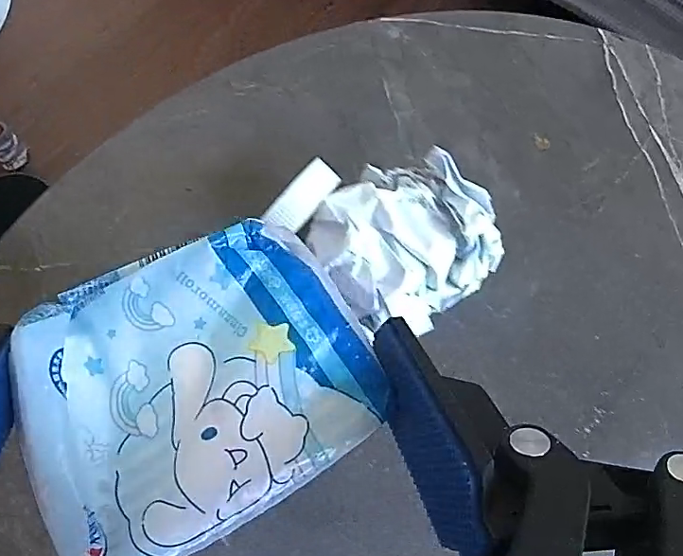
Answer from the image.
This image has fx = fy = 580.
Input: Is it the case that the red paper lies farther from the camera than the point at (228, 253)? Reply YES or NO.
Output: No red paper in view.
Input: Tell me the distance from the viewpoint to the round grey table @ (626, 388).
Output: Roughly 0.182 m.
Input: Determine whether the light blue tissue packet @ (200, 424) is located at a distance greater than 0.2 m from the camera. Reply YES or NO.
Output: NO.
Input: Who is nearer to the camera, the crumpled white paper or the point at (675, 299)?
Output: The crumpled white paper.
